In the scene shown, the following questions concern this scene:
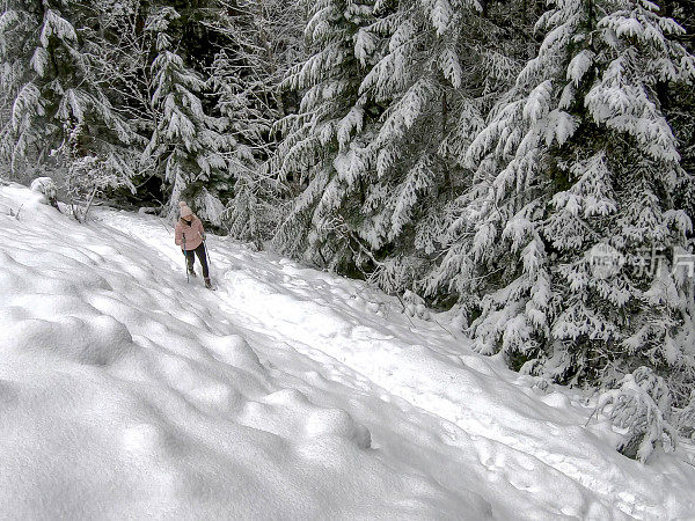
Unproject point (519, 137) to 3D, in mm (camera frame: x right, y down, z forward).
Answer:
(3055, -2183, 7897)

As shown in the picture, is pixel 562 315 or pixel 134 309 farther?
pixel 562 315

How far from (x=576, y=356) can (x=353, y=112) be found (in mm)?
7716

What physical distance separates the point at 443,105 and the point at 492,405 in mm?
7850

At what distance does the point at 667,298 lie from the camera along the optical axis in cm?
709

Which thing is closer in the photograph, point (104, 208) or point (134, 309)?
point (134, 309)

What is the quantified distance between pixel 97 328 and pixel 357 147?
825cm

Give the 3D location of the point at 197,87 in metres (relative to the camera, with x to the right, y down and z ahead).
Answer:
(-5.06, -5.90, 16.09)

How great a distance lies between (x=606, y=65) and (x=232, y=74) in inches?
555

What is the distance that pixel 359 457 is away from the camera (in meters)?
3.74

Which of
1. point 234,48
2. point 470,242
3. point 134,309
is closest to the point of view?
point 134,309

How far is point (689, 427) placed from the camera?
7.36 m

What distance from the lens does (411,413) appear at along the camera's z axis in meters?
6.08

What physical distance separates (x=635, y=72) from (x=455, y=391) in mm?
5894

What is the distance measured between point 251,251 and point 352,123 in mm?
5100

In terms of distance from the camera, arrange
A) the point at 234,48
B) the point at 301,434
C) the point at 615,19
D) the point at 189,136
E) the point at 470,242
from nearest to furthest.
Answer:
the point at 301,434 → the point at 615,19 → the point at 470,242 → the point at 189,136 → the point at 234,48

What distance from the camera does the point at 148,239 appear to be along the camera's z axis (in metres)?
13.2

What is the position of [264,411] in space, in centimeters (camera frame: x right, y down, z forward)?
(-73, 135, 417)

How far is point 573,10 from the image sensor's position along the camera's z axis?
7361mm

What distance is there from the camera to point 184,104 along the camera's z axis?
51.0 ft

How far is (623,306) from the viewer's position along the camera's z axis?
7357mm

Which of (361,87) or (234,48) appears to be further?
(234,48)

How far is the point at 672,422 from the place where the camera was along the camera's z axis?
715 cm
